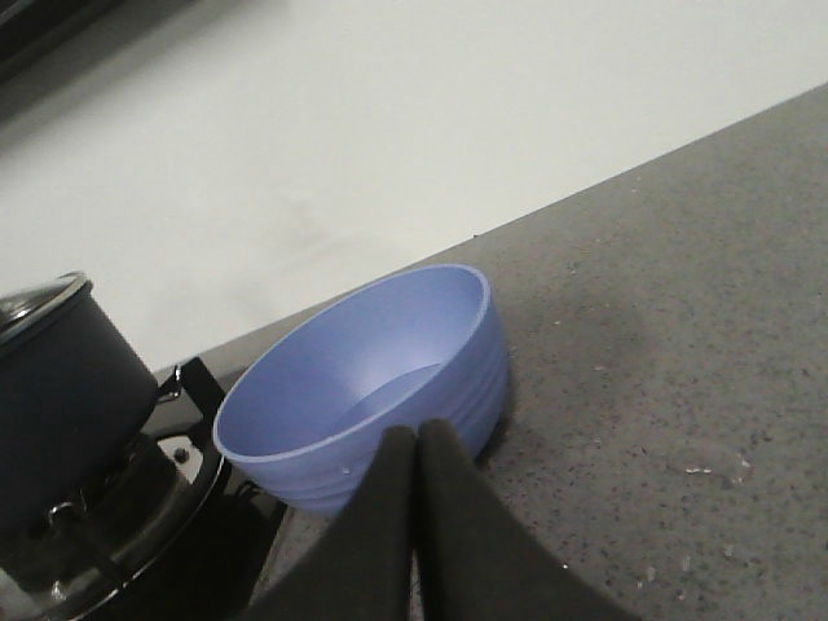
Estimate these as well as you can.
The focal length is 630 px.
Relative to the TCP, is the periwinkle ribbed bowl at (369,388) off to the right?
no
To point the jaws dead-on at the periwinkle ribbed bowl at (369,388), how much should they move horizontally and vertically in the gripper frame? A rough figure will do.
Move 3 cm to the left and 11 cm down.
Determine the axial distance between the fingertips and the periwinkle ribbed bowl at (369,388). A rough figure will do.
Roughly 23 cm ahead of the tips.
